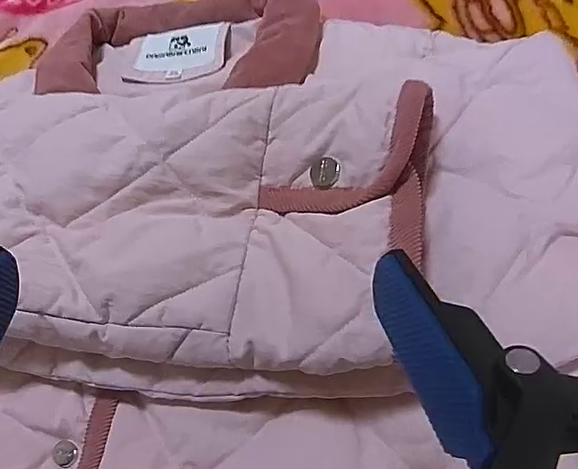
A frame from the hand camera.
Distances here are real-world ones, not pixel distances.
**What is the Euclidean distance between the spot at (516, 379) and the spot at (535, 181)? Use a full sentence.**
The vector from the spot at (516, 379) to the spot at (535, 181) has a length of 6.8 inches.

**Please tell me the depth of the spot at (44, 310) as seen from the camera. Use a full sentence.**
The distance from the camera to the spot at (44, 310) is 8.3 inches.

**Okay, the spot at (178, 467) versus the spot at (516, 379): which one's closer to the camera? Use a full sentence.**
Of the spot at (178, 467) and the spot at (516, 379), the shallower in depth is the spot at (516, 379).

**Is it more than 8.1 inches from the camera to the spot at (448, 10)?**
yes

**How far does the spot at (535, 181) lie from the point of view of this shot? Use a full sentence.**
From the viewpoint of this photo, the spot at (535, 181) is 8.7 inches away.

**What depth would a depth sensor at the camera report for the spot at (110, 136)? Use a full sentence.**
The distance from the camera to the spot at (110, 136) is 10.0 inches.

